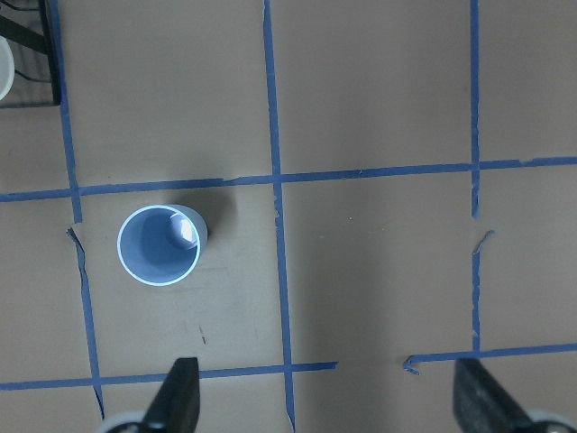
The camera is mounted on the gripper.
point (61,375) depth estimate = 20.5 in
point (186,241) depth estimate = 20.0 in
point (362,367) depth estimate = 20.9 in
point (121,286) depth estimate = 20.1 in
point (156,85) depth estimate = 19.0 in
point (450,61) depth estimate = 19.2 in
